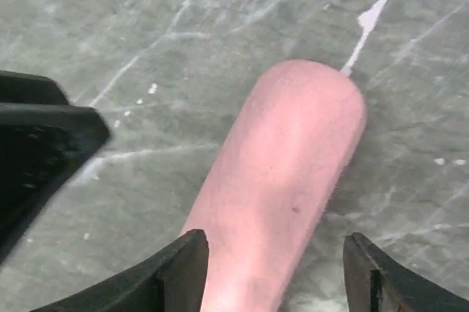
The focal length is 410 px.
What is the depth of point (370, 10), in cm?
23.5
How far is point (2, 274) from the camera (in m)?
0.252
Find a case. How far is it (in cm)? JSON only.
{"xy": [278, 182], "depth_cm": 19.7}
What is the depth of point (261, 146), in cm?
20.4
